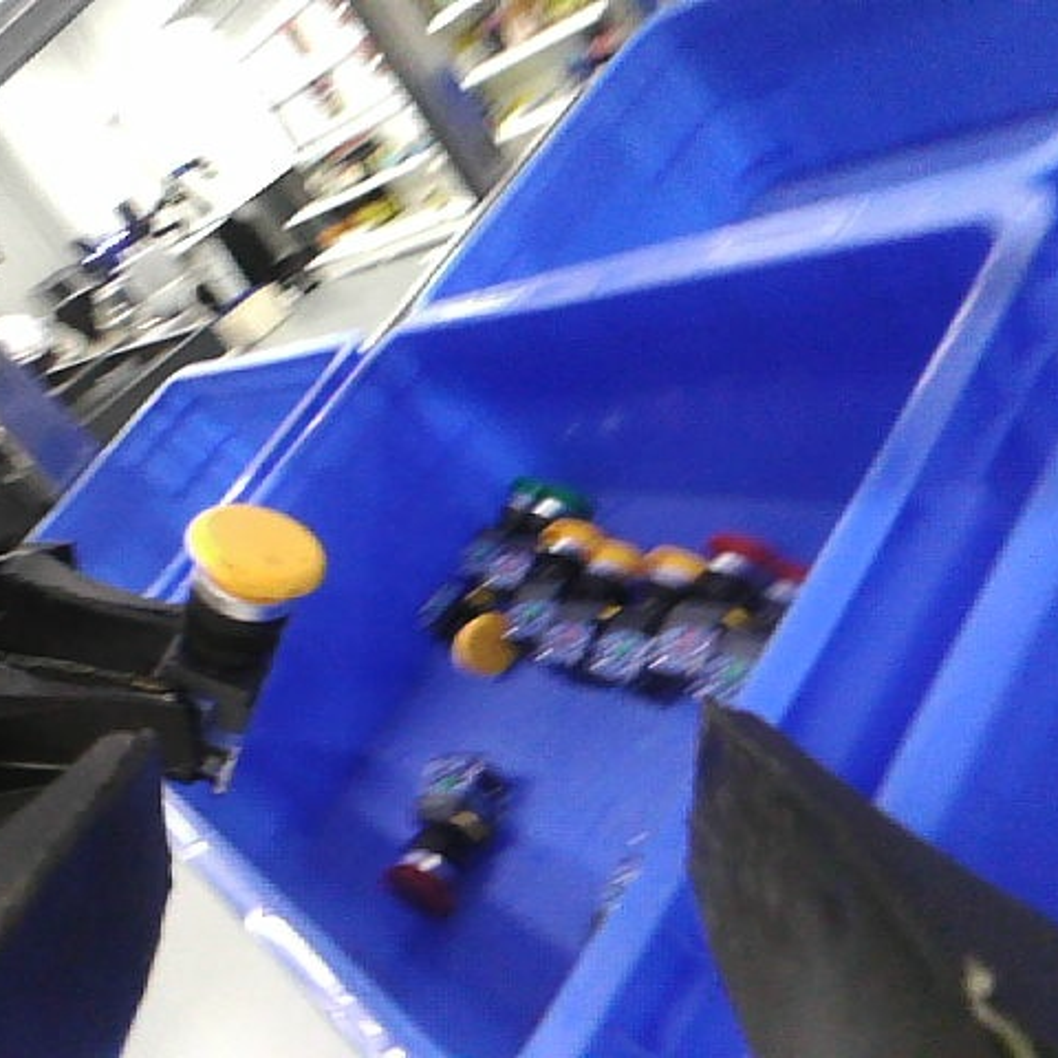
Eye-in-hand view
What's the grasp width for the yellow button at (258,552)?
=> My estimate is 1.5 inches.
